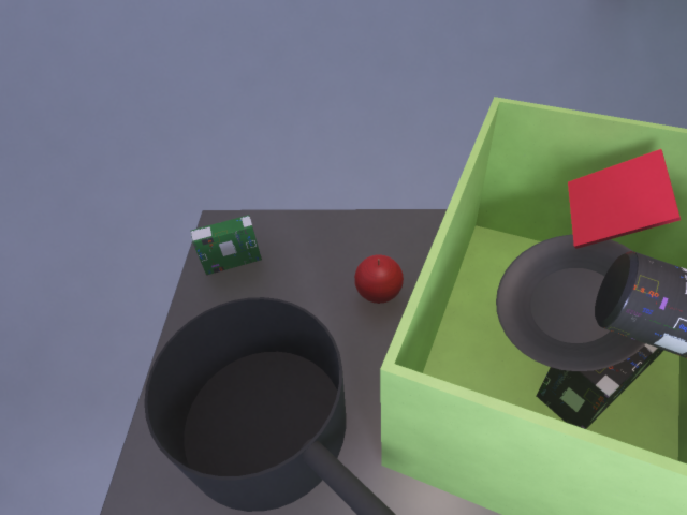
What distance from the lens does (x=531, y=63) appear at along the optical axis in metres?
2.314

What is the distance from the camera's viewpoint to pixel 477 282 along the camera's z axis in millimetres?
714

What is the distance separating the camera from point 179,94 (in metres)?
2.326

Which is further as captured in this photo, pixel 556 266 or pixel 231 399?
pixel 231 399

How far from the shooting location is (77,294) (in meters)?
1.596

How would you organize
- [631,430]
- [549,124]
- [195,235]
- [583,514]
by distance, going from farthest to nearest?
[195,235]
[549,124]
[631,430]
[583,514]

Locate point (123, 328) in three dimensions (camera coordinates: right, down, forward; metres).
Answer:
(-0.647, 0.210, 1.500)

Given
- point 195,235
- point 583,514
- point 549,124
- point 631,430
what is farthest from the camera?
point 195,235

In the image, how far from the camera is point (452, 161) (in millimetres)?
1903

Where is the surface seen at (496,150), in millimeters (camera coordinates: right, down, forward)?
(202, -141, 673)

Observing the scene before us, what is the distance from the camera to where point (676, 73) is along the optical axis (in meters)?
2.191

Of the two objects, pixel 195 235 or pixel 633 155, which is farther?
pixel 195 235

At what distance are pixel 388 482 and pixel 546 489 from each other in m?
0.177

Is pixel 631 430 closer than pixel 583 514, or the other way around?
pixel 583 514

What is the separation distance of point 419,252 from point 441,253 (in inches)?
10.64

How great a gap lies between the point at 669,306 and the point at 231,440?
46.5 cm

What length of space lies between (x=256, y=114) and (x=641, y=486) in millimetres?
2066

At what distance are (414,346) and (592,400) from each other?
0.197 meters

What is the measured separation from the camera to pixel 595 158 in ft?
2.049

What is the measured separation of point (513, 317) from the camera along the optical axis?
0.557m

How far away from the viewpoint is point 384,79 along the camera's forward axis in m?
2.302

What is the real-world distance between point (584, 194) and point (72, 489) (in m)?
1.274

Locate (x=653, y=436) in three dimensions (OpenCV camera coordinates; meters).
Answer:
(0.342, 0.197, 0.562)
